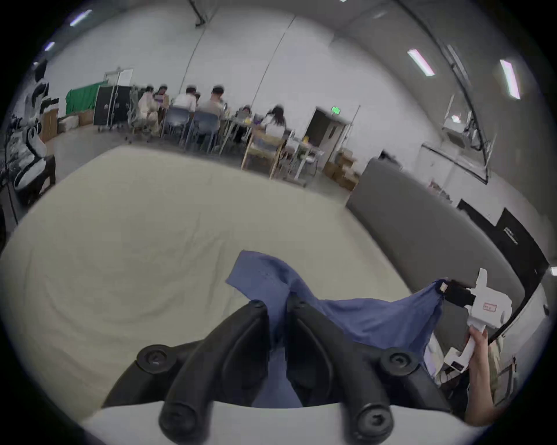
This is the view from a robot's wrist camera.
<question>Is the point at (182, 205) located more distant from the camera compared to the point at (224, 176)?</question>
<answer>No.</answer>
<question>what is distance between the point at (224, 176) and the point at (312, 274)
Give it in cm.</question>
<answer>The straight-line distance between the point at (224, 176) and the point at (312, 274) is 77.4 cm.</answer>
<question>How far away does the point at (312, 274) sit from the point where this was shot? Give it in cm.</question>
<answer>The point at (312, 274) lies at roughly 55.9 cm from the camera.</answer>
